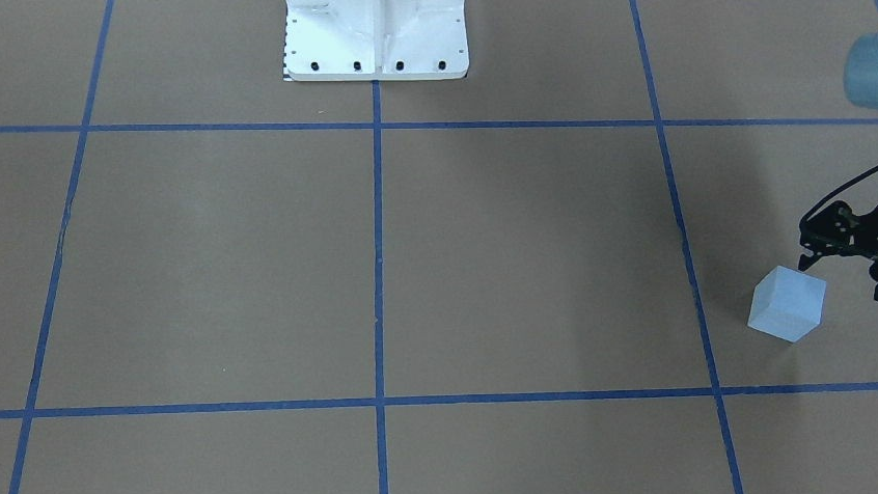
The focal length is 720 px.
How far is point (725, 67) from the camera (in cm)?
106.9
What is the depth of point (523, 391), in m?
0.85
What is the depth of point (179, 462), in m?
0.79
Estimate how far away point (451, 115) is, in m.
1.01
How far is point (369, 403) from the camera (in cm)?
83.4
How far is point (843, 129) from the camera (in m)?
1.03
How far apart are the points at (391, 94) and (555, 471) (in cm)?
56.9
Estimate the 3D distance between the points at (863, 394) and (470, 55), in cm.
69.0
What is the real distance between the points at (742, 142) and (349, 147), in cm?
55.5
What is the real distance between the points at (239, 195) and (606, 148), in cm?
50.8
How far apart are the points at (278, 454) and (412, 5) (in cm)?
65.8
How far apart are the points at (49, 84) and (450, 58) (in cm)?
56.6
